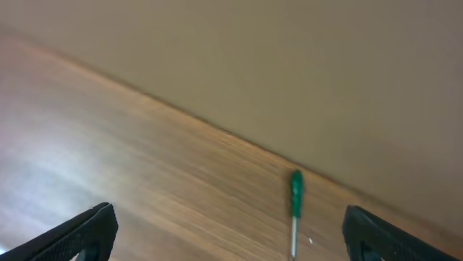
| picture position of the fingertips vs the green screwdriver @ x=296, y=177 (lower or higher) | lower |
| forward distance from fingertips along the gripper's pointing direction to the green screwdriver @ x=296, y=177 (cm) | 23.5 |
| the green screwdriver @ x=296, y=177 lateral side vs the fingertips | right |
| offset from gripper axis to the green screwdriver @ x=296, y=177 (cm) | 10.5 to the right and 15.1 down |
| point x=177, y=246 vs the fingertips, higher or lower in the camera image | lower |
